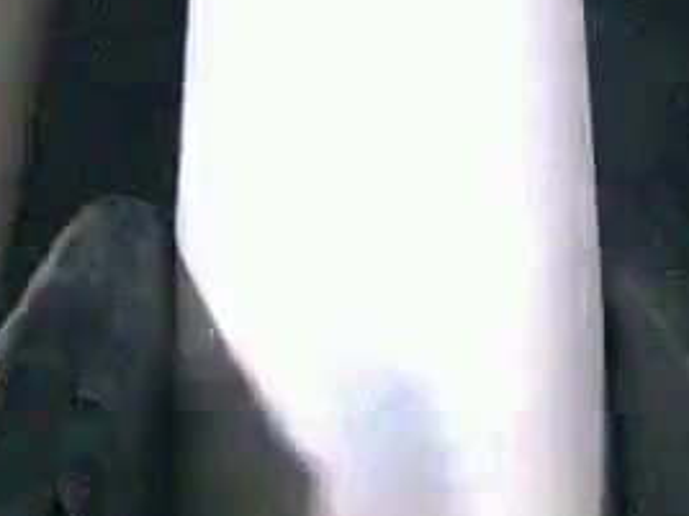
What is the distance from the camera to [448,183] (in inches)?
3.38

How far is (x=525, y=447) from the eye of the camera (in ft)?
0.27

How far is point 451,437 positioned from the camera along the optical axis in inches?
3.24

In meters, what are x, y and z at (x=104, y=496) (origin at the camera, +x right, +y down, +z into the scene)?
(-0.017, 0.016, 0.071)

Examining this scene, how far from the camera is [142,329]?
85 mm

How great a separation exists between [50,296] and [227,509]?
2.3 centimetres

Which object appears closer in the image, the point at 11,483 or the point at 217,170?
the point at 11,483

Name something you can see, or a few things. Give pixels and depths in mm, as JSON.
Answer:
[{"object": "leg", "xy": [374, 191], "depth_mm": 86}]

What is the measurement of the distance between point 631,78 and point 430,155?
0.12 meters

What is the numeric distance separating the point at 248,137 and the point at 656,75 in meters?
0.12

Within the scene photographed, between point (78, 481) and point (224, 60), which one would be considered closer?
point (78, 481)

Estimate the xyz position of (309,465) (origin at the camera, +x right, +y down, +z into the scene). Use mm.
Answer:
(-3, 17, 84)

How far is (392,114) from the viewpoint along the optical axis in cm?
8.7

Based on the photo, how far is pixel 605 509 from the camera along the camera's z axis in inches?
3.35

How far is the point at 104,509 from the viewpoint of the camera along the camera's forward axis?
7.1 centimetres

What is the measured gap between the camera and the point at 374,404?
0.08m
